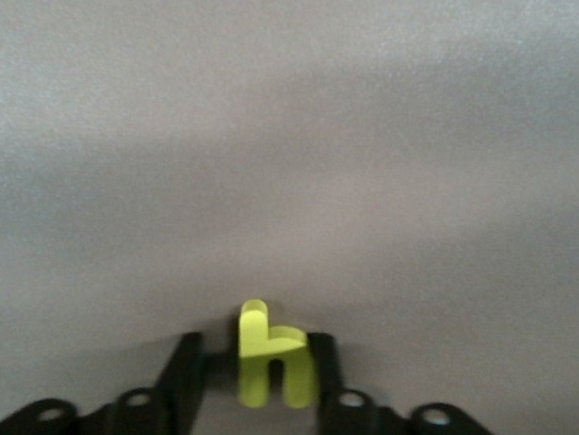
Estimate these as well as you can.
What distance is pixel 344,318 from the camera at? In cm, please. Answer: 15.6 centimeters
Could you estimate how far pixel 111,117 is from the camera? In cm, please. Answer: 14.0 centimeters
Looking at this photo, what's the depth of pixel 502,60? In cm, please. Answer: 13.8 centimeters
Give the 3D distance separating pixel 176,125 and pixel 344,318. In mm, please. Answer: 81 millimeters
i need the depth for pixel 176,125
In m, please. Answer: 0.141 meters
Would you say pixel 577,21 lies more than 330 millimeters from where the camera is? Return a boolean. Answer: False
